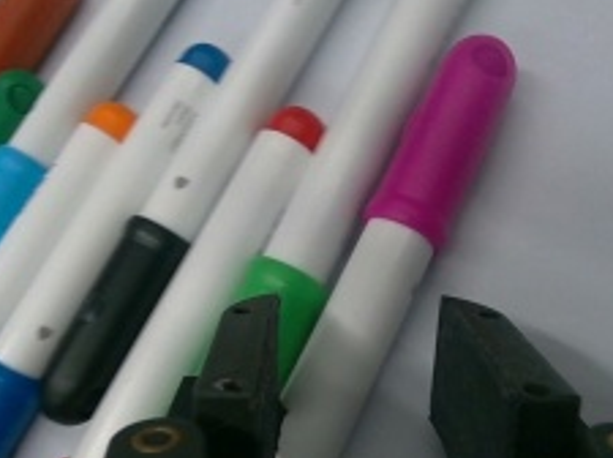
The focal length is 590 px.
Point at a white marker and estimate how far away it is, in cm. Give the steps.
Position in the image: (450, 129)
Endpoints: (323, 315), (389, 347)
Size in pixels = √((389 - 323)² + (347 - 315)²) = 73 px
Actual size ≈ 1.5 cm
Depth = focal length · actual size / size in pixels = 590 · 1.5 / 73 = 12.1 cm
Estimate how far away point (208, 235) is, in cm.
12.9
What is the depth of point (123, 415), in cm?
12.1
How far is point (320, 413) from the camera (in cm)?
11.2
